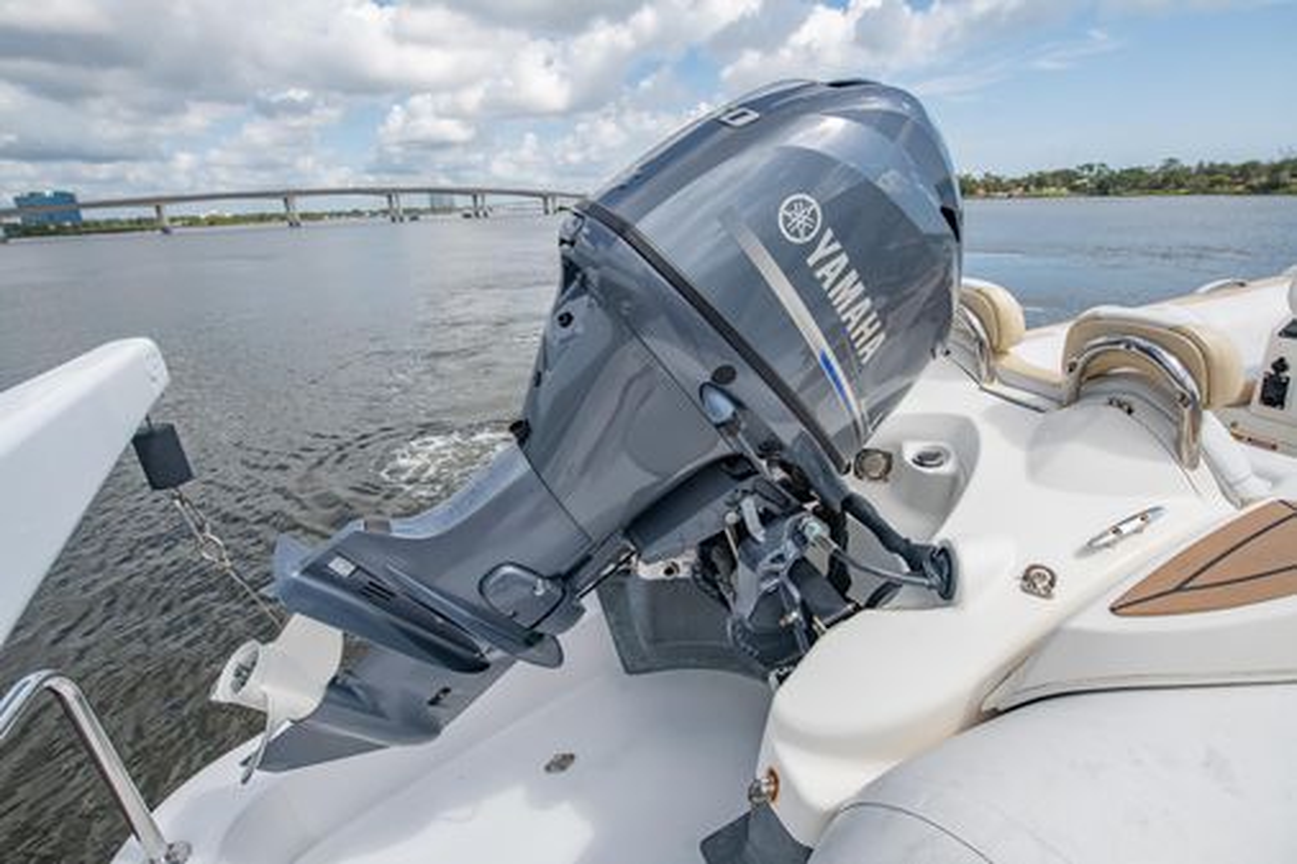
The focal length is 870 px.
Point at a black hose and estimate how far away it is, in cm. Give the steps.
Pixel: (906, 549)
Endpoints: (844, 498), (952, 588)
Size in pixels = √((952 − 844)² + (588 − 498)²) = 141 px
True size ≈ 25.3 cm
Distance from the camera = focal length × true size / size in pixels = 870 × 25.3 / 141 = 156.1 cm
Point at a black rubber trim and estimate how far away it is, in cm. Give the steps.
Pixel: (713, 321)
Endpoints: (593, 201), (847, 465)
Size in pixels = √((847 − 593)² + (465 − 201)²) = 366 px
True size ≈ 64.3 cm
Distance from the camera = focal length × true size / size in pixels = 870 × 64.3 / 366 = 152.8 cm
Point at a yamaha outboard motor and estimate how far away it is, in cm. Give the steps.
Pixel: (693, 396)
Endpoints: (426, 662), (939, 139)
Size in pixels = √((939 − 426)² + (662 − 139)²) = 733 px
True size ≈ 133.4 cm
Distance from the camera = focal length × true size / size in pixels = 870 × 133.4 / 733 = 158.3 cm
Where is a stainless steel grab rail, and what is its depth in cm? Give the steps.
Pixel: (1167, 373)
Endpoints: (1085, 344), (1200, 424)
Size in pixels = √((1200 − 1085)² + (424 − 344)²) = 140 px
True size ≈ 29.4 cm
Distance from the camera = focal length × true size / size in pixels = 870 × 29.4 / 140 = 182.7 cm
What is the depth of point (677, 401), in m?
1.531
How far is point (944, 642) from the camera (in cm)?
148.7
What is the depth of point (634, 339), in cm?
151.7
